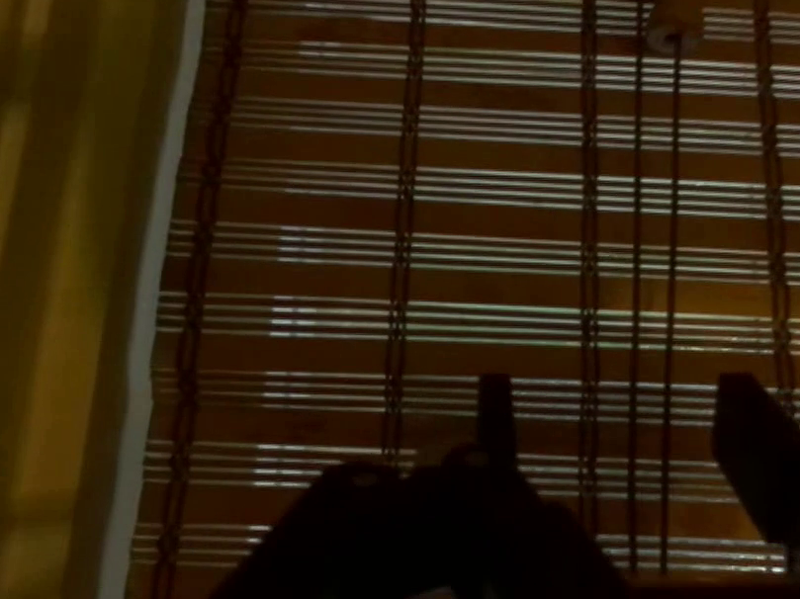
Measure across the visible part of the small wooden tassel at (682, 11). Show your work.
Actual size: about 1.5 cm
Edge pixels: (652, 6), (703, 16)
Size in the image = sqrt((703 - 652)^2 + (16 - 6)^2) = 52 px
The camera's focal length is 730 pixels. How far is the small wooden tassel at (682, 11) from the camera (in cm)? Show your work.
Depth = focal length * actual size / size in the image = 730 * 1.5 / 52 = 21.1 cm
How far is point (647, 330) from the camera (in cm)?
19.0
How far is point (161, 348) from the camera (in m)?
0.183
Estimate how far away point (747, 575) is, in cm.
17.7
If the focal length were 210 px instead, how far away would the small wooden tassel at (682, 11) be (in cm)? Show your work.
Depth = focal length * actual size / size in the image = 210 * 1.5 / 52 = 6.1 cm
